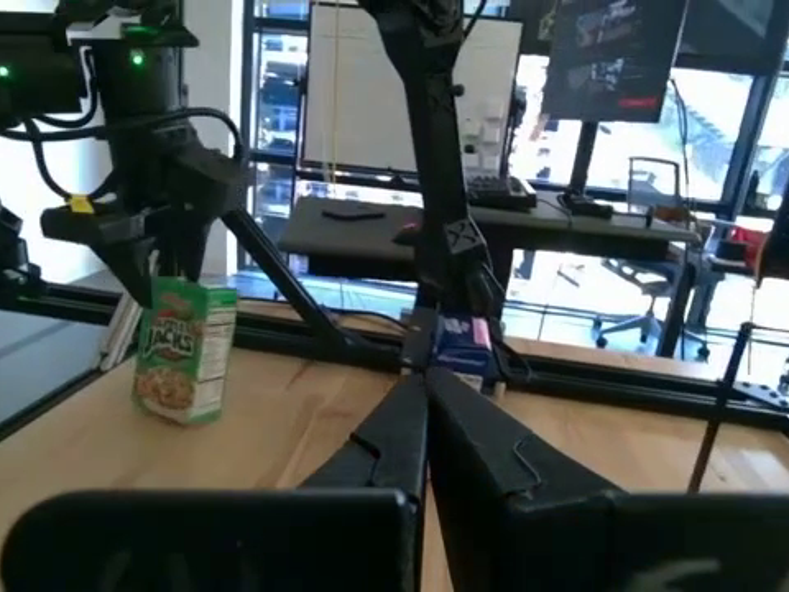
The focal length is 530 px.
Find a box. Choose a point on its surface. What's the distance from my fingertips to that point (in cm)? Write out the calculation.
Where the fingertips would meet: at (428, 387), depth: about 10.9 cm
Box: at (191, 319), depth: about 44.2 cm
Ahead = object depth - fingertip depth = 44.2 - 10.9 = 33.3 cm
Right of the fingertips: about -16.4 cm
Down from the fingertips: about 0.1 cm
Total distance = sqrt(ahead^2 + right^2 + down^2) = sqrt(33.3^2 + (-16.4)^2 + 0.1^2) = 37.1 cm
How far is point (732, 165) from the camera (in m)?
3.405
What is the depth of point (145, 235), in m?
0.410
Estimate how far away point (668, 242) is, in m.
1.001
